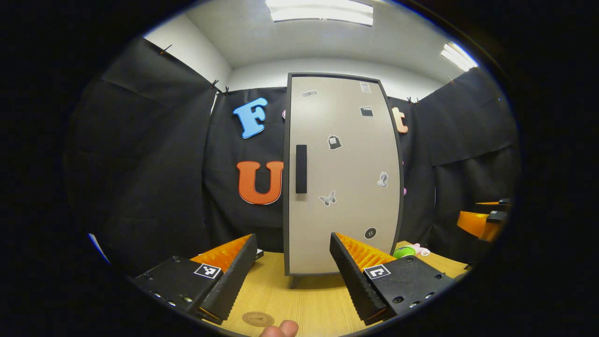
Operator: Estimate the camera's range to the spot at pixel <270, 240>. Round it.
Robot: 0.79 metres
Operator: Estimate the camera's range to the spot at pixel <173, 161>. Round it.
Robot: 0.65 metres
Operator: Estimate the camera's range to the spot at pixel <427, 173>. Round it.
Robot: 0.80 metres
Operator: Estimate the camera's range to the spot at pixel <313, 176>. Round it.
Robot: 0.42 metres
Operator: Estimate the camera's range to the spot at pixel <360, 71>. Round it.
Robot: 1.17 metres
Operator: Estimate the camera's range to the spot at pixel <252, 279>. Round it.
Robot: 0.46 metres
